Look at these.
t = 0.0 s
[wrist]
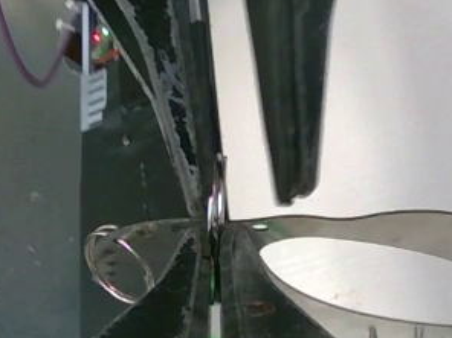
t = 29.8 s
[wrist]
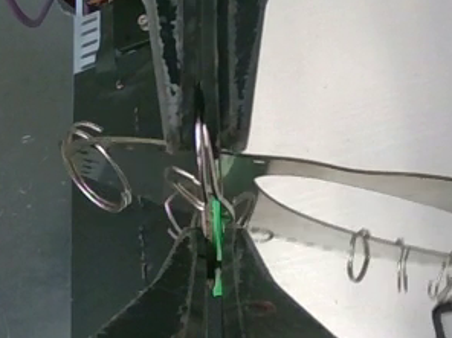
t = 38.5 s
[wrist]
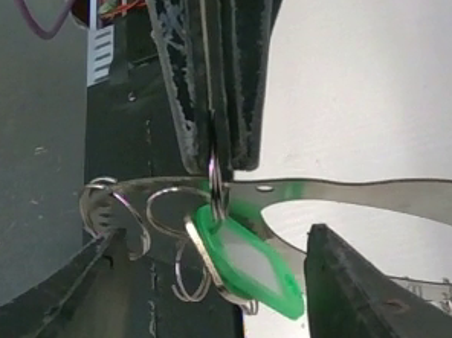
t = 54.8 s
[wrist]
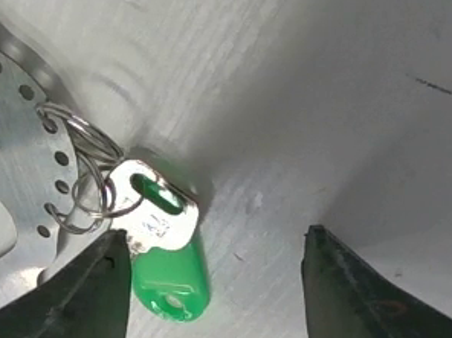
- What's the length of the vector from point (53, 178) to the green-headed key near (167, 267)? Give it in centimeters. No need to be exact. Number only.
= 4
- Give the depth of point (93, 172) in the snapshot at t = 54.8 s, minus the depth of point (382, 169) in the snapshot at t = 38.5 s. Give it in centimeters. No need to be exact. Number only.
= -26
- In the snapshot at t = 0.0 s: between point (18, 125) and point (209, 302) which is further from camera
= point (18, 125)
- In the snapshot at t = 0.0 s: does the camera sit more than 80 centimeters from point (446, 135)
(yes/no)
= No.
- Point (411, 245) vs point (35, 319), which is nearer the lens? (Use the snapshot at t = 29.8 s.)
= point (411, 245)
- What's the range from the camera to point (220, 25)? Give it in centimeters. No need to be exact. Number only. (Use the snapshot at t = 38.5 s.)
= 11
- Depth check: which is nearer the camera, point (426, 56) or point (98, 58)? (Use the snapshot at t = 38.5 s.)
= point (426, 56)
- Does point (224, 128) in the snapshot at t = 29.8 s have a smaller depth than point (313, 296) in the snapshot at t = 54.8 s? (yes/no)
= Yes.
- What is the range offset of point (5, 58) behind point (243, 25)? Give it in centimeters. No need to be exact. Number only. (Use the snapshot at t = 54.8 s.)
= 3
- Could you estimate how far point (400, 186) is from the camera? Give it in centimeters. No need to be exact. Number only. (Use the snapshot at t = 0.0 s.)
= 43
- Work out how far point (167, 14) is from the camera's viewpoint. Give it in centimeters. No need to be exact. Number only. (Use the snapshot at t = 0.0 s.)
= 12
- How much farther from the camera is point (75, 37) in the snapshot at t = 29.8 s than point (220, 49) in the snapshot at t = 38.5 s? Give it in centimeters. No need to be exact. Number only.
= 47
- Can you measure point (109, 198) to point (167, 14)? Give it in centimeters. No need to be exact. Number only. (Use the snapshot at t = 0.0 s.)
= 43
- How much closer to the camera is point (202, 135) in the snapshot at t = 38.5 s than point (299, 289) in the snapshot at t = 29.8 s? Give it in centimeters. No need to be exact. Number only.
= 30
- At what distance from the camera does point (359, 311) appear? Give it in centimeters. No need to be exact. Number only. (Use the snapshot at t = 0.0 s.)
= 41
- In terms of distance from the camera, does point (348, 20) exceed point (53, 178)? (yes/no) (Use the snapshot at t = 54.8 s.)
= No.
